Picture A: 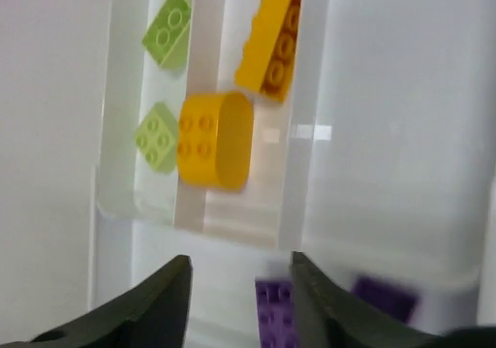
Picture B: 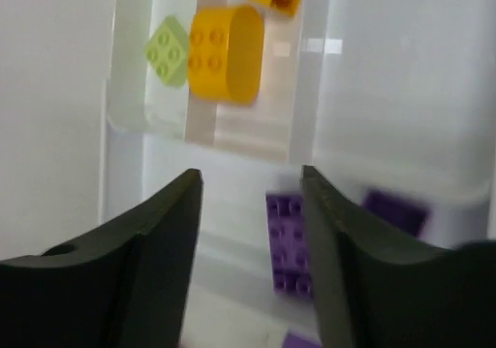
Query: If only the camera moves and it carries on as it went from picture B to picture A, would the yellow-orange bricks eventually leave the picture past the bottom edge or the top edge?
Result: The bottom edge
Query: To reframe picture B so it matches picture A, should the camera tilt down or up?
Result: Up
